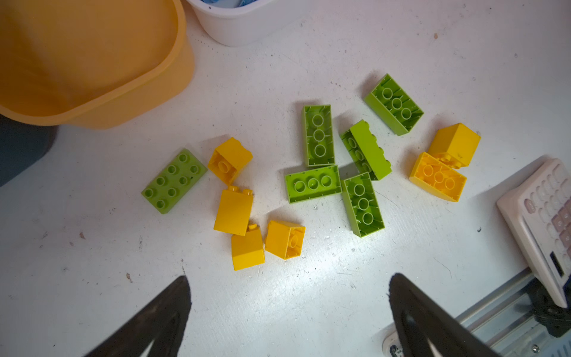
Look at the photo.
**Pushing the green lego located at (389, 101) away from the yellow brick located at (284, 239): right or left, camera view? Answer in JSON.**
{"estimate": "right"}

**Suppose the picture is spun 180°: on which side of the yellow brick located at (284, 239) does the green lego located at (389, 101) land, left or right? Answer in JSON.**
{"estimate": "left"}

